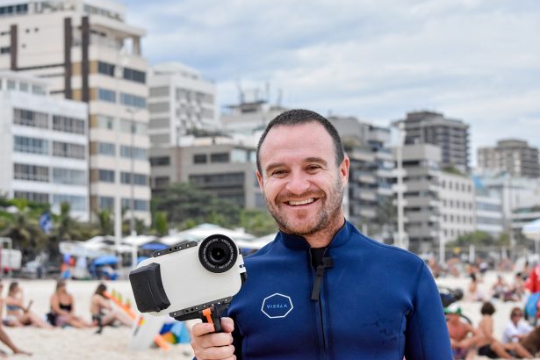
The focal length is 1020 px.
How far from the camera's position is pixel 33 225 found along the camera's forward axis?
54.5 meters

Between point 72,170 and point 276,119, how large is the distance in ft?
249

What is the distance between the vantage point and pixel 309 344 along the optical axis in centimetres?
269

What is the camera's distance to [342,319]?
270 cm

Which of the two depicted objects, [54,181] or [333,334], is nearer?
[333,334]

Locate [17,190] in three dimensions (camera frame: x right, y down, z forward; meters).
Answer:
(-17.61, 0.76, 71.16)

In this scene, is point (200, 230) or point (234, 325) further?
point (200, 230)

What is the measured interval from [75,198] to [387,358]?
248 ft

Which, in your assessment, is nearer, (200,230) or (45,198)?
(200,230)

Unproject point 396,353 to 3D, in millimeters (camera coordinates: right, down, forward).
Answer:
(337, 462, 2725)

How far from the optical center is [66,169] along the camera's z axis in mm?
76543

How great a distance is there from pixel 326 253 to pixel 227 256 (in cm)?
46

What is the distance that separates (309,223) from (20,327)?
16512 mm

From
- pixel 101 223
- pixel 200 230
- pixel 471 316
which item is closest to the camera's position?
pixel 471 316

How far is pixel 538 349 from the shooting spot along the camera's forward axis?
45.4 feet

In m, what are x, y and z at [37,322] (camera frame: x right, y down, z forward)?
(-4.25, 2.61, 18.67)

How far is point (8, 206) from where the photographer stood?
63948 mm

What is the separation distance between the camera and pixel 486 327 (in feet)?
47.4

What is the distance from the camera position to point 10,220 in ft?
180

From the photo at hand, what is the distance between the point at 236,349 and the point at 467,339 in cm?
1205

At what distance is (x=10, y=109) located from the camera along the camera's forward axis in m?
70.9

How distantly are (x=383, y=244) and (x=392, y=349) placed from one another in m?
0.32

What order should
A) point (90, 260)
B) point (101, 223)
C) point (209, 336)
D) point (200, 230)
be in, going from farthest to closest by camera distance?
1. point (101, 223)
2. point (90, 260)
3. point (200, 230)
4. point (209, 336)
